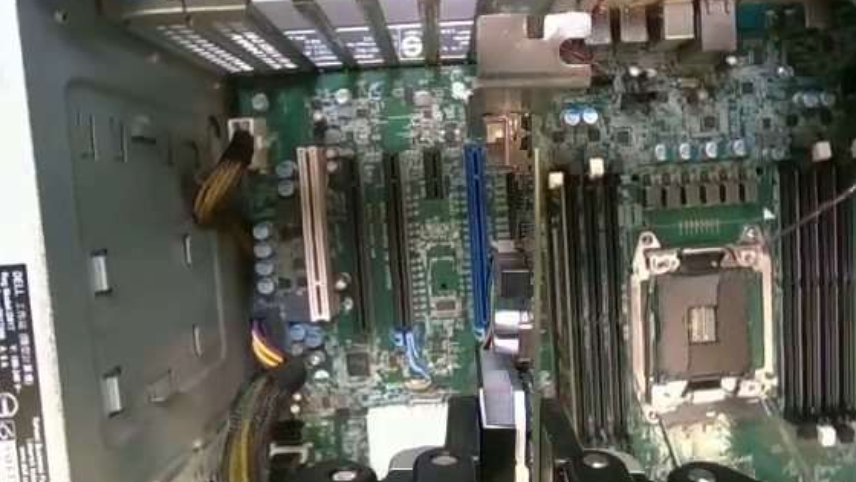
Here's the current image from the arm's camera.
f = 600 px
- Would cropping away the right half of the photo leave the CPU socket in it?
- No
- If the robot turned its wrist camera as little as possible so that the motherboard at [687, 334] just slipped out of view, would it turn left or right?
- Left
